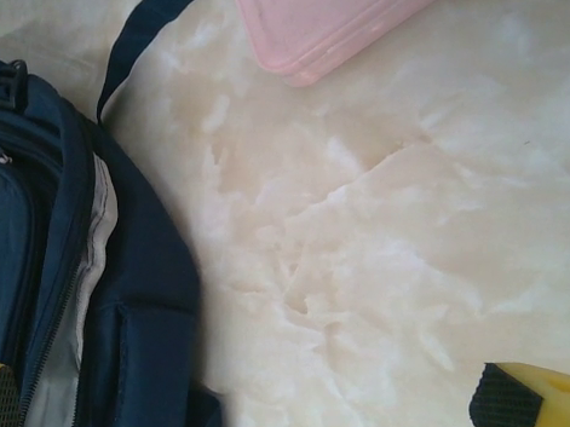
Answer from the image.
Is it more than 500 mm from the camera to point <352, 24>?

No

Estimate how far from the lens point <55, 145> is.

Maybe 295 mm.

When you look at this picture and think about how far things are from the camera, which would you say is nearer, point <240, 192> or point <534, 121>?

Point <534, 121>, it seems.

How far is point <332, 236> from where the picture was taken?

Maybe 231 mm.

